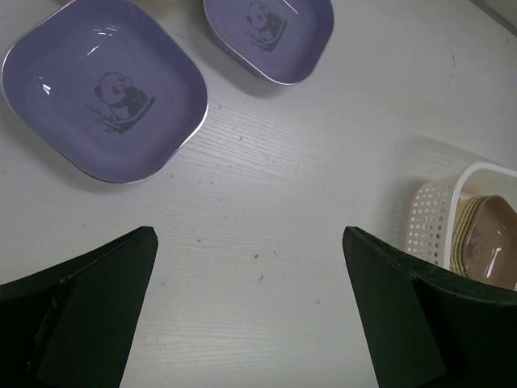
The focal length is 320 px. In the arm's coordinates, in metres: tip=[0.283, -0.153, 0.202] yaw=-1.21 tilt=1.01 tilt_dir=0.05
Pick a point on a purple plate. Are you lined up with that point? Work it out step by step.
Purple plate: pixel (98, 78)
Spot straight below the gripper: (172, 222)
Error right in the image ≈ -0.071 m
Error up in the image ≈ 0.134 m
Image right, in the arm's axes = (cos(yaw), sin(yaw)) = (cos(-1.21), sin(-1.21)) = (0.353, -0.936)
Image up, in the arm's axes = (-sin(yaw), cos(yaw)) = (0.936, 0.353)
Move = error right * image right + error up * image up = -0.071 * (0.353, -0.936) + 0.134 * (0.936, 0.353) = (0.100, 0.114) m
Goal = tip + move = (0.283, -0.153) + (0.100, 0.114) = (0.383, -0.039) m
Length of the move = sqrt(0.100^2 + 0.114^2) = 0.152 m
Lined up (within 0.02 m)? 0.152 >= 0.02, so no
